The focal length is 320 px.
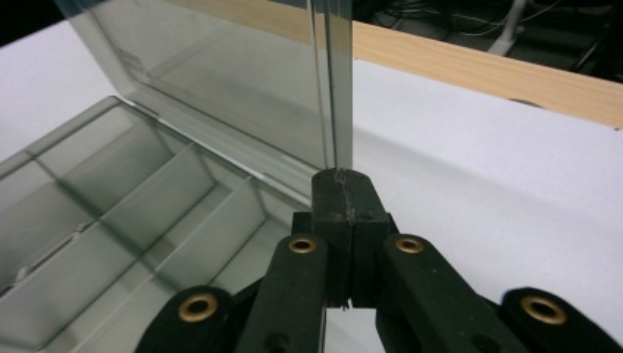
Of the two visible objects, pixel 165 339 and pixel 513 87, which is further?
pixel 513 87

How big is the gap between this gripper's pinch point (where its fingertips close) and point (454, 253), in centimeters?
9.8

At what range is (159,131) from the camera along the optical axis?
218mm

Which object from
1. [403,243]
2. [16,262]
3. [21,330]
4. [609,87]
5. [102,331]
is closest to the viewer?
[403,243]

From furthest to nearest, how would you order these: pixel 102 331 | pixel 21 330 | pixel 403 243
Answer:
pixel 21 330 > pixel 102 331 > pixel 403 243

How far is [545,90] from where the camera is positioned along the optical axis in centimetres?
28.0

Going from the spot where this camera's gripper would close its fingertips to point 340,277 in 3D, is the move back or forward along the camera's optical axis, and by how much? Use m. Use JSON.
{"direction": "back", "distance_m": 0.036}

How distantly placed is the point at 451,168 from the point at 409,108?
0.065m

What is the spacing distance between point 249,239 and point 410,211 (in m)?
0.098

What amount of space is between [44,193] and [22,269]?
0.049 metres

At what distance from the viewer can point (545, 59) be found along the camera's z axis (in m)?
1.279

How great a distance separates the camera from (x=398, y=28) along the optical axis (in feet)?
5.061

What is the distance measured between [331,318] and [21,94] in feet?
1.249

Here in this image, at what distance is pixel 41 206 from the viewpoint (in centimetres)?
18.0

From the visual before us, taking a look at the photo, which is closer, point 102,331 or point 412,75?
point 102,331

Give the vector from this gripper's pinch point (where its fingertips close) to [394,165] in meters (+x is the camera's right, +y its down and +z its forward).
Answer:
(0.048, -0.014, 0.103)

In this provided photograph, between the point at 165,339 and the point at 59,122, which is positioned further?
the point at 59,122

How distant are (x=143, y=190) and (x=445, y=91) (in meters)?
0.229

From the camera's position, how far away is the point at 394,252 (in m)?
0.066

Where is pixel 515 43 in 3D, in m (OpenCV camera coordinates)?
(0.884, -0.573, 1.371)

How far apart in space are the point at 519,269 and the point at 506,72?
215 mm

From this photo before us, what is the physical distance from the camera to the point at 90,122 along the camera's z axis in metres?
0.226

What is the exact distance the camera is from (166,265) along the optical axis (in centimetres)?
14.1

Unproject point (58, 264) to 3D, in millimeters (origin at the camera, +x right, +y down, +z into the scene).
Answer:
(-120, 42, 151)

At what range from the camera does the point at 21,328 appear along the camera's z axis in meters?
0.150

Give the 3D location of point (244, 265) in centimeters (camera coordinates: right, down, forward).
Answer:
(-3.7, 5.1, 18.1)

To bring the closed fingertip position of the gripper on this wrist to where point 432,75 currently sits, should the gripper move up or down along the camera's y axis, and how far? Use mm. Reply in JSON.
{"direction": "up", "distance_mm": 104}
